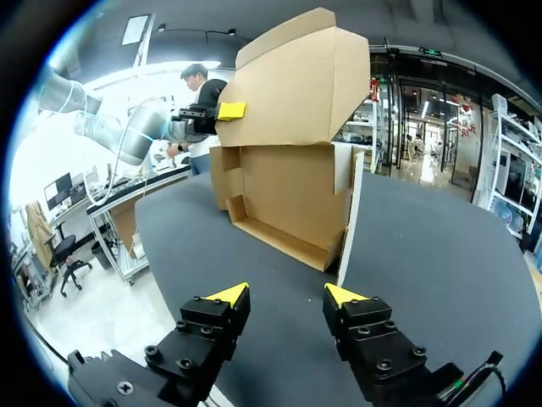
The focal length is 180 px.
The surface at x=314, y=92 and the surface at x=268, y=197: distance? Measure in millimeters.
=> 174 mm
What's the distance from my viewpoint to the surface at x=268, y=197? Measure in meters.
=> 0.276 m
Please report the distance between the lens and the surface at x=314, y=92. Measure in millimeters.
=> 130 mm
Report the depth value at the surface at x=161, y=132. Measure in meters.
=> 0.347 m
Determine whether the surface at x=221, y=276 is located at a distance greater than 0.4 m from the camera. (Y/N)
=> N
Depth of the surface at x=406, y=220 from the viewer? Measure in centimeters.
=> 28.7 cm
